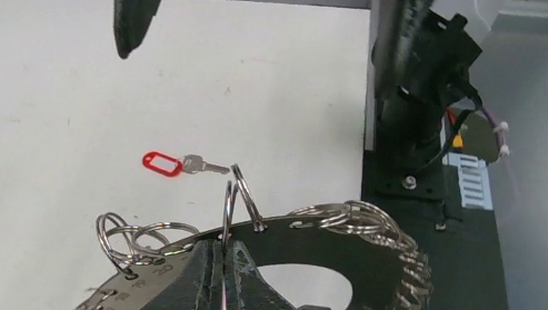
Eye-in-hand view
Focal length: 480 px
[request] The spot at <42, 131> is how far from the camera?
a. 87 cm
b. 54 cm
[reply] b
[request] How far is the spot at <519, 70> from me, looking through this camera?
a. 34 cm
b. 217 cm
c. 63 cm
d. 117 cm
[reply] c
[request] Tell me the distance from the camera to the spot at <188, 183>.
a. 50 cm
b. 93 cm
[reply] a
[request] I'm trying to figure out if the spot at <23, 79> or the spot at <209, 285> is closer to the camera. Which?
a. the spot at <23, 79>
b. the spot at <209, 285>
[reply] b
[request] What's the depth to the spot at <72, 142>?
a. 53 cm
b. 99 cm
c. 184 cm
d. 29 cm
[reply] a
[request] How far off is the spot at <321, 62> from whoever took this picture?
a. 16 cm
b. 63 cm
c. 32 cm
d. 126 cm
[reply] b
